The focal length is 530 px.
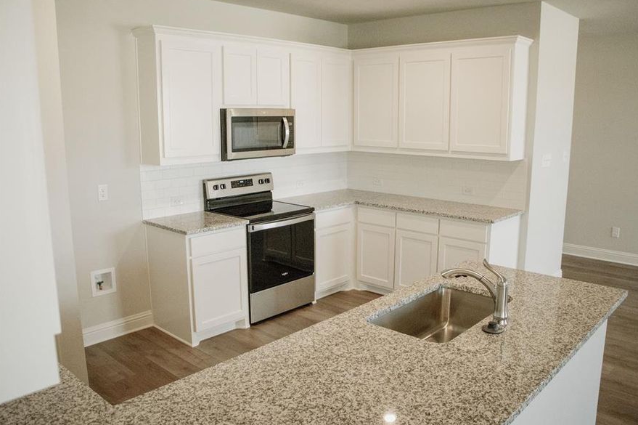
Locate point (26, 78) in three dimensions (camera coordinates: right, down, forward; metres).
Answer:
(-0.22, -0.10, 0.39)

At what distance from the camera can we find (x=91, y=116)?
3681 millimetres

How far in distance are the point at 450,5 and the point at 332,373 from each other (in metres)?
3.68

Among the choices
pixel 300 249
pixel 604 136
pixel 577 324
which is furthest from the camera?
pixel 604 136

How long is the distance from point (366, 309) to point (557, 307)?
787 mm

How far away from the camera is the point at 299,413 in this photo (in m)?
1.40

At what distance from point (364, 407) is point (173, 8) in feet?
11.6

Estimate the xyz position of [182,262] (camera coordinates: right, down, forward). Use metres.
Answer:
(-0.96, 0.35, 3.72)

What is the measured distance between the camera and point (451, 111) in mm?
4483

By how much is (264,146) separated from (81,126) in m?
1.38

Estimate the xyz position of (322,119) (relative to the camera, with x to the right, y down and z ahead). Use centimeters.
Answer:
(3, -87, 491)

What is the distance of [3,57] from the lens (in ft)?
1.27

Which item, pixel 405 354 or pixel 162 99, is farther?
pixel 162 99

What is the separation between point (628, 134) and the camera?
5.80 meters

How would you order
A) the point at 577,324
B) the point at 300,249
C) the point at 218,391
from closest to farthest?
the point at 218,391 → the point at 577,324 → the point at 300,249

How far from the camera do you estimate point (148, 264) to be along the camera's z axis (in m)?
4.10

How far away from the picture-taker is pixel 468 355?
1.75m

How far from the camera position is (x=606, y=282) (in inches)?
213

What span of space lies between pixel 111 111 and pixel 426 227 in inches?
104

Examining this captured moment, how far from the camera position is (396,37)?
16.6 ft

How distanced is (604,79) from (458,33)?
2.34 meters

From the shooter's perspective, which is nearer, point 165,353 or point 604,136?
point 165,353
